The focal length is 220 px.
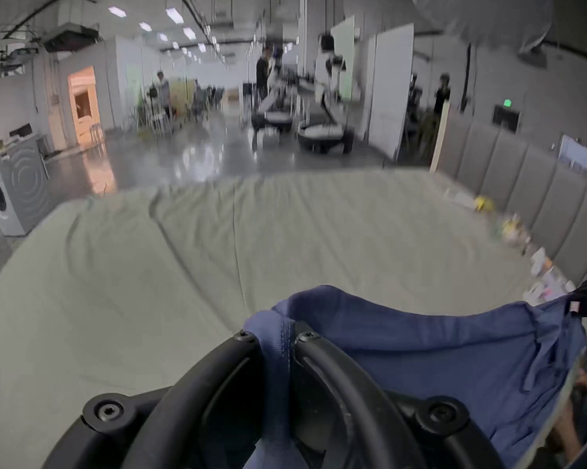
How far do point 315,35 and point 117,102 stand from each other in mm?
5487

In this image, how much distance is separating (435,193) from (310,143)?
6.850 ft

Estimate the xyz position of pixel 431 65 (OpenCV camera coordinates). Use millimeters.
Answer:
(3563, -4119, 3873)

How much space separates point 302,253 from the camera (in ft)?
1.72

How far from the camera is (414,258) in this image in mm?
524

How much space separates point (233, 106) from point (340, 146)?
14.587 ft

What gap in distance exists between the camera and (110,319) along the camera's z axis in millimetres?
315

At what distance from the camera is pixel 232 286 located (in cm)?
42.7

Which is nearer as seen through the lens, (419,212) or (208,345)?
(208,345)

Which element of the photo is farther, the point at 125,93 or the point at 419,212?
the point at 125,93

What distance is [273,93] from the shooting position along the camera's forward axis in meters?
3.25

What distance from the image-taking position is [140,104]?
14.434 feet

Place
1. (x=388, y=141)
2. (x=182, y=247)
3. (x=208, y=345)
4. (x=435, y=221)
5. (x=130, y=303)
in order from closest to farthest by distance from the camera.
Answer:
(x=208, y=345)
(x=130, y=303)
(x=182, y=247)
(x=435, y=221)
(x=388, y=141)

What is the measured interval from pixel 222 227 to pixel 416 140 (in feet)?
16.57

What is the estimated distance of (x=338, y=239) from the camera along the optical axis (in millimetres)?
572

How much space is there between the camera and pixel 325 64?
6.979 feet

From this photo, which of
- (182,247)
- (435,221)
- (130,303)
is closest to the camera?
(130,303)

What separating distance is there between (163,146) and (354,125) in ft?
11.28

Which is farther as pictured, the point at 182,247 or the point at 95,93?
the point at 95,93

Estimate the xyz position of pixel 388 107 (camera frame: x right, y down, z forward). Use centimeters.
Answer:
(130.6, -168.5, 254.5)

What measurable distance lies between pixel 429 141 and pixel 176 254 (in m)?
5.19

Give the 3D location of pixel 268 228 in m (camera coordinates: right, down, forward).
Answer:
(-0.066, -0.015, 0.592)

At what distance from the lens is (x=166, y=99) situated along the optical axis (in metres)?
4.40
